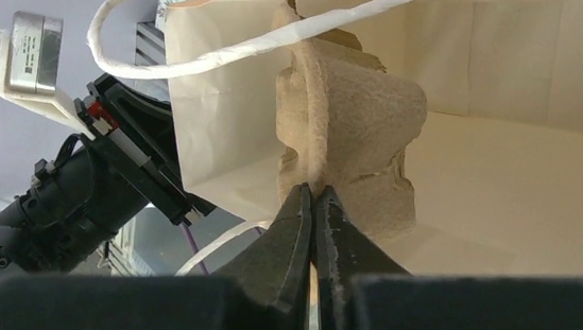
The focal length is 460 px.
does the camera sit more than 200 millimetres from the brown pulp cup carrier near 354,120 No
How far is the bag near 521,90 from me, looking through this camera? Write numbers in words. Three hundred sixty-nine millimetres
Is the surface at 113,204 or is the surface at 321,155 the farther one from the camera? The surface at 113,204
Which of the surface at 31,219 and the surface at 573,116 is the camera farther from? The surface at 573,116
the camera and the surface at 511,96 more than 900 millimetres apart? No
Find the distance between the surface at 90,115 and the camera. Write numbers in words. Two hundred seventy-five millimetres
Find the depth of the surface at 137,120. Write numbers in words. Two hundred eighty millimetres
